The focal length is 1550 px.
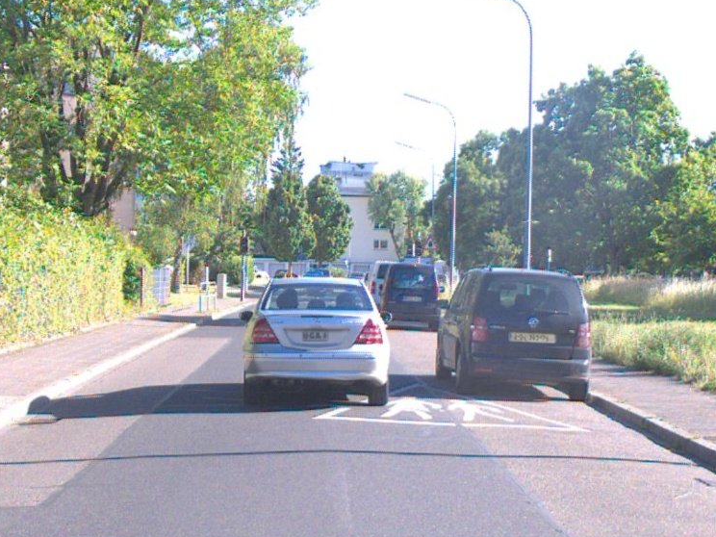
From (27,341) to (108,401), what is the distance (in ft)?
32.9

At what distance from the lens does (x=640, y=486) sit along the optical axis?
39.6 ft

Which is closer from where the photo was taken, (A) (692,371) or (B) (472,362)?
(B) (472,362)

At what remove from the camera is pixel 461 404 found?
62.0 ft

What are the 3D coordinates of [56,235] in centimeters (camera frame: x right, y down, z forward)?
(-620, -66, 3182)

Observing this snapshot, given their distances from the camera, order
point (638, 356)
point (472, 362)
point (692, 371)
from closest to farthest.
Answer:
1. point (472, 362)
2. point (692, 371)
3. point (638, 356)

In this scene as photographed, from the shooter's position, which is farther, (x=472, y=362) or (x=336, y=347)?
(x=472, y=362)

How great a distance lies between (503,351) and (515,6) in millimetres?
23167

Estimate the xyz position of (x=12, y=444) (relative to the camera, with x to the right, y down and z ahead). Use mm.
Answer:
(-3280, 1592, 14686)

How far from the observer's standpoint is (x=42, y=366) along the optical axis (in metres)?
24.0

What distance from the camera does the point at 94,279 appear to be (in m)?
37.3

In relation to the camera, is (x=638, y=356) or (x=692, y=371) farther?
(x=638, y=356)

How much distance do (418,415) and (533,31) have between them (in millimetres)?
26085

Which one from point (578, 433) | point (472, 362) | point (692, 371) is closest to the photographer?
point (578, 433)

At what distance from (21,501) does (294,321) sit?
6341mm

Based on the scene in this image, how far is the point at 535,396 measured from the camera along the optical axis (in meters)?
20.8

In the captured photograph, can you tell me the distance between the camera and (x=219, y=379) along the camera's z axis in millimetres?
22283

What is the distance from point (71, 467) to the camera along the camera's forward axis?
12.8 metres

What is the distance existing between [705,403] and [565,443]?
468 centimetres

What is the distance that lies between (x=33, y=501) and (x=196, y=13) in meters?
31.2

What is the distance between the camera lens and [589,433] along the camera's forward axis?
16246 millimetres

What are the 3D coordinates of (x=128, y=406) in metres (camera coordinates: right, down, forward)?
(-2.70, 1.55, 18.22)

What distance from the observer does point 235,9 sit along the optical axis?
3986 centimetres
